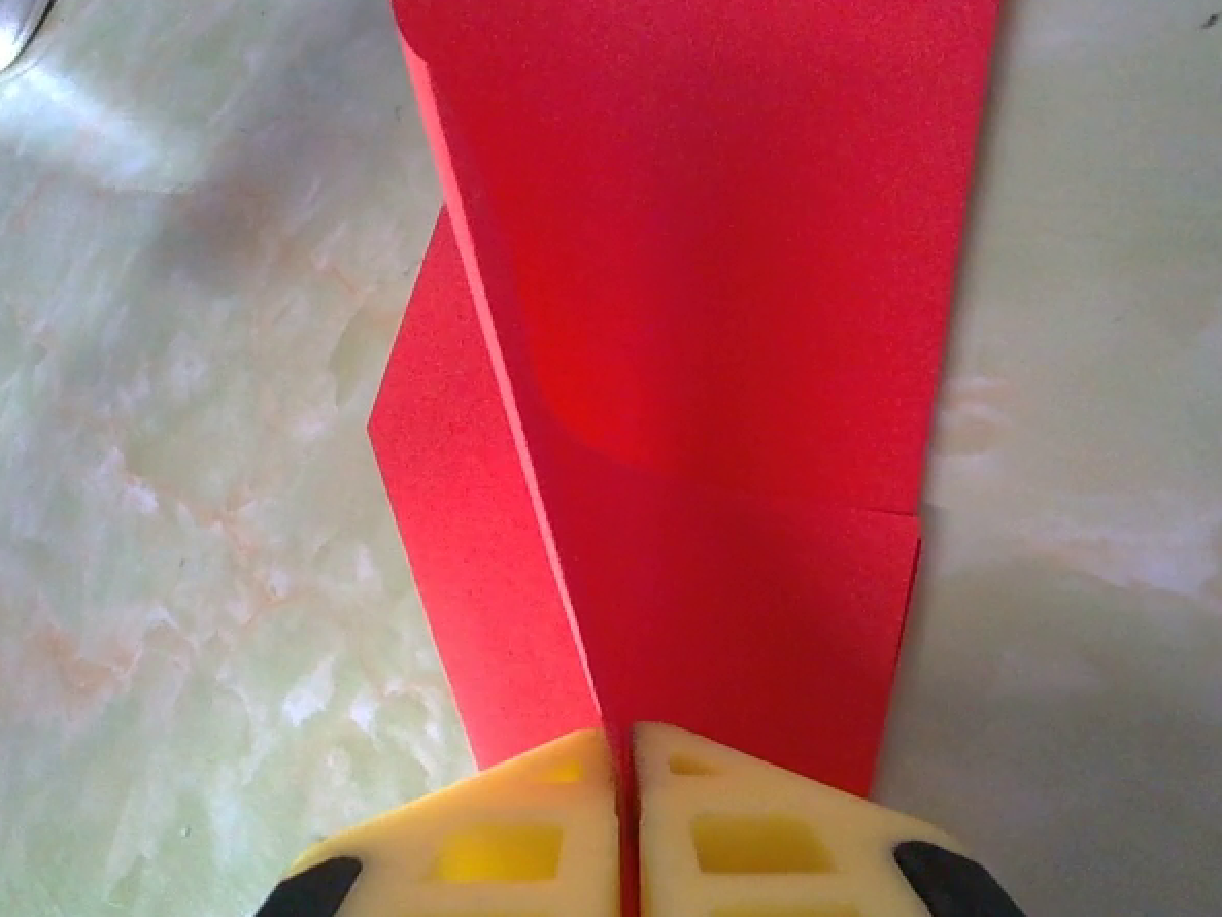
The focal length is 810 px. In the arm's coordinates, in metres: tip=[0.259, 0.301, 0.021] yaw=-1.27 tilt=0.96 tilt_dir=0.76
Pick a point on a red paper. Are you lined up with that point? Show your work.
Red paper: pixel (707, 262)
Where the gripper would land if lowered vertically: (664, 763)
Error right in the image: about 0.017 m
Error up in the image: about 0.061 m
Image right, in the arm's axes = (cos(yaw), sin(yaw)) = (cos(-1.27), sin(-1.27)) = (0.296, -0.955)
Image up, in the arm's axes = (-sin(yaw), cos(yaw)) = (0.955, 0.296)
Move = error right * image right + error up * image up = 0.017 * (0.296, -0.955) + 0.061 * (0.955, 0.296) = (0.063, 0.002) m
Target = tip + move = (0.259, 0.301) + (0.063, 0.002) = (0.322, 0.303) m
Distance to move = sqrt(0.063^2 + 0.002^2) = 0.063 m
Lined up (within 0.02 m)? 0.063 >= 0.02, so no
